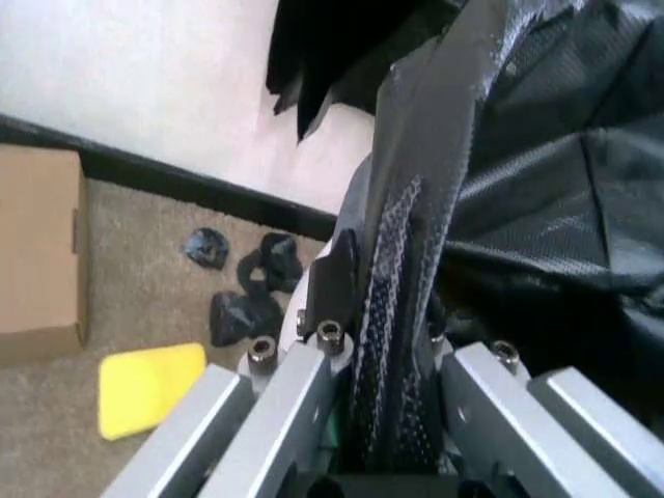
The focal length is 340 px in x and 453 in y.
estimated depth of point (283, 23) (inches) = 12.2
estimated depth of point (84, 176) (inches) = 17.6
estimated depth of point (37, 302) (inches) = 13.5
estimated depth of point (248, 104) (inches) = 17.9
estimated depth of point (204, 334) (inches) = 17.9
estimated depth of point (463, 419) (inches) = 3.2
